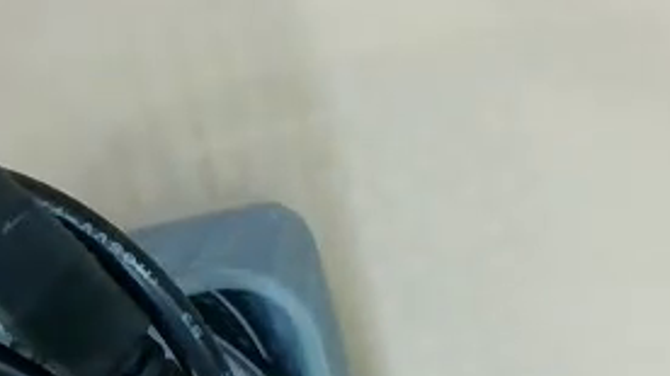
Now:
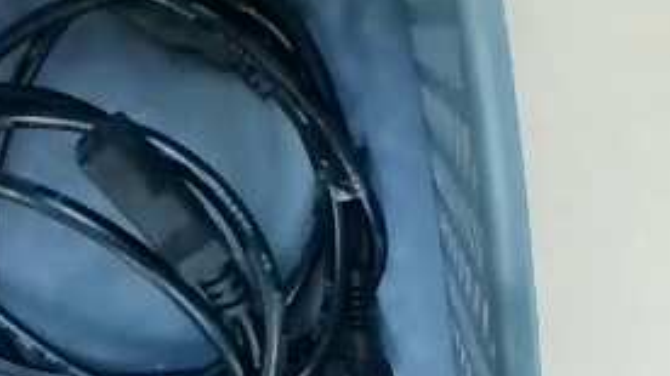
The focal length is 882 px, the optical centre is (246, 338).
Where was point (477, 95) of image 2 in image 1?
out of view
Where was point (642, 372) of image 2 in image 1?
out of view
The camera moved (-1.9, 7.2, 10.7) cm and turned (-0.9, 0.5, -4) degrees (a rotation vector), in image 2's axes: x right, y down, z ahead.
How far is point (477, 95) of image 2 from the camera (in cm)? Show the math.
In image 1: out of view, so can't triangulate
Depth ~ 14.2 cm
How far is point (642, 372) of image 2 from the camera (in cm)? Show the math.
In image 1: out of view, so can't triangulate
Depth ~ 28.3 cm
